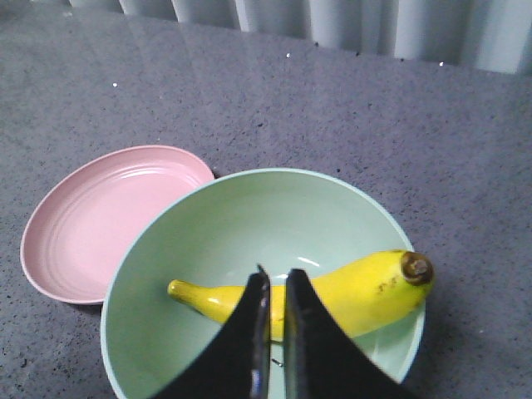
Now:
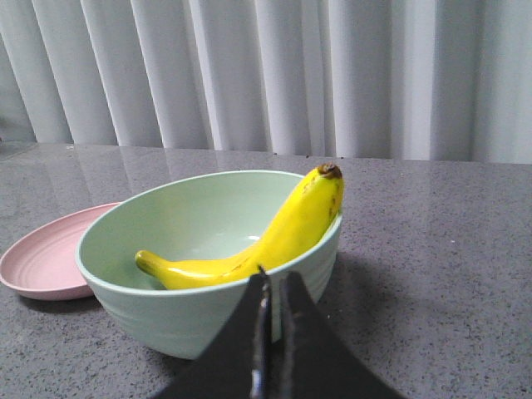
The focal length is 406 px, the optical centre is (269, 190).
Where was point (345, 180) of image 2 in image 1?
[405, 109]
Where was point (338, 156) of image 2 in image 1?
[396, 58]
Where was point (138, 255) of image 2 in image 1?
[171, 287]
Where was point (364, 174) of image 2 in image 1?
[429, 99]
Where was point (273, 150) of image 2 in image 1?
[313, 37]
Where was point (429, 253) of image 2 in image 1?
[505, 259]
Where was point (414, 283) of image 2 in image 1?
[484, 313]
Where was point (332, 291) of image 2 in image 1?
hidden
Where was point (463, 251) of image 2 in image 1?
out of view
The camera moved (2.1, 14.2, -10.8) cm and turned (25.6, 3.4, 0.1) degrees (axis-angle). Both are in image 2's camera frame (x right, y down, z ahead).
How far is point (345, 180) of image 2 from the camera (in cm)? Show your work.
Same point in image 1: (405, 109)
Lens distortion: small
Corrected for the turn = (405, 109) rotated by (-25.6, -3.4, -0.1) degrees = (380, 293)
Disparity in y = 293 − 180 = 113 px
Pixels from centre = 293 − 190 = 103 px
Depth = (focal length × move down − pixels from centre × move ahead) ÷ disparity = (406 × 14.2 − 103 × (-10.8)) ÷ 113 = (5765.2 − (-1112.4)) ÷ 113 = 6877.6 ÷ 113 = 60.9 cm
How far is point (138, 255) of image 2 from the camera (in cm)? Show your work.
Same point in image 1: (171, 287)
Lens distortion: small
Corrected for the turn = (171, 287) rotated by (-25.6, -3.4, -0.1) degrees = (116, 524)
Disparity in y = 524 − 255 = 269 px
Pixels from centre = 524 − 190 = 334 px
Depth = (focal length × move down − pixels from centre × move ahead) ÷ disparity = (406 × 14.2 − 334 × (-10.8)) ÷ 269 = (5765.2 − (-3607.2)) ÷ 269 = 9372.4 ÷ 269 = 34.8 cm
